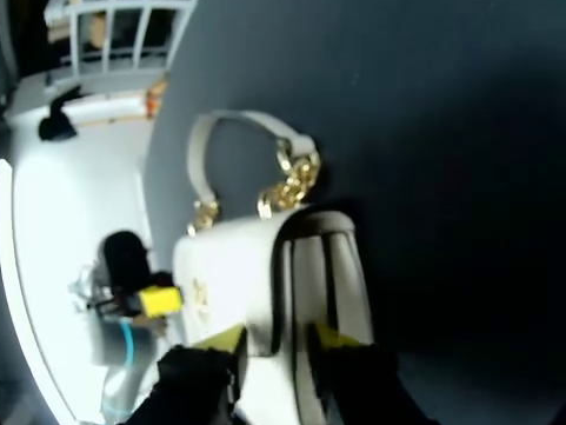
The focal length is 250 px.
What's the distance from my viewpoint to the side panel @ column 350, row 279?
Looks like 11.2 cm.
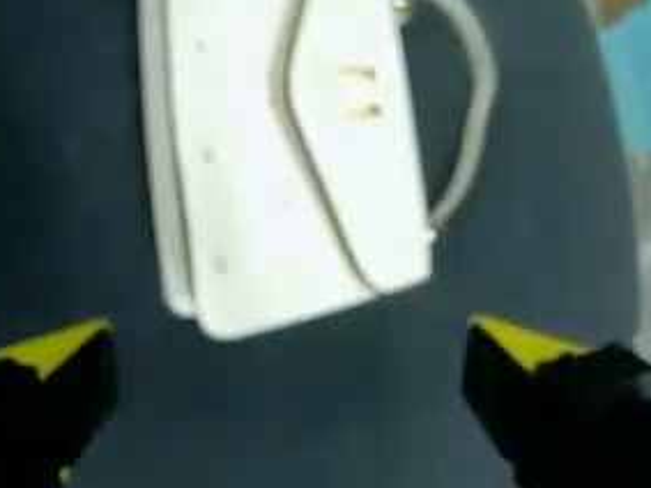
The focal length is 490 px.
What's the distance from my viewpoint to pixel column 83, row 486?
Looks like 22.4 cm.
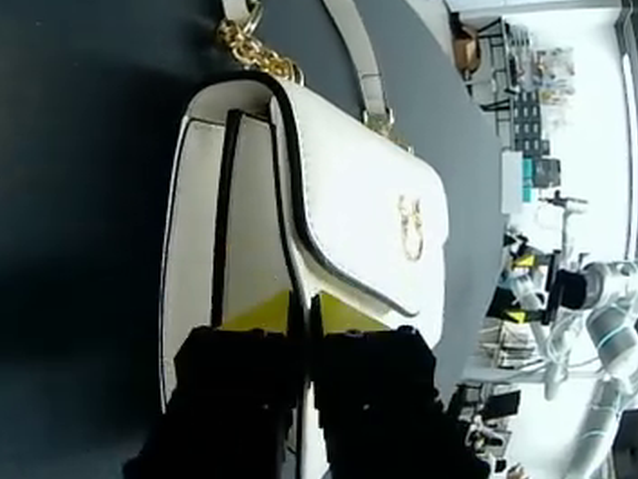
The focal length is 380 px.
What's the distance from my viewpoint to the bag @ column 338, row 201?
Looks like 12.7 cm.
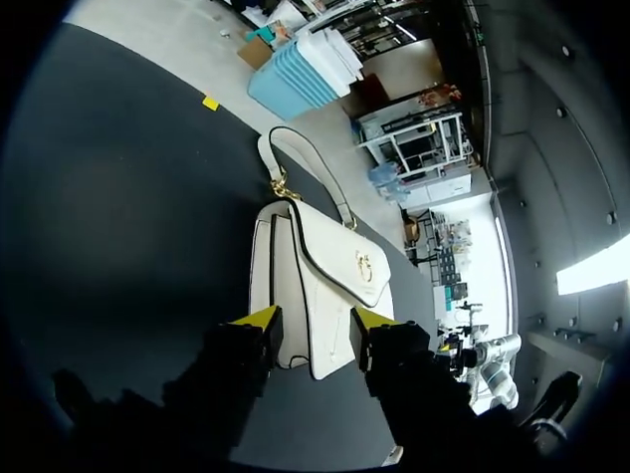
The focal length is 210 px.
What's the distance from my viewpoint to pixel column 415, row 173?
Looks like 388.6 cm.
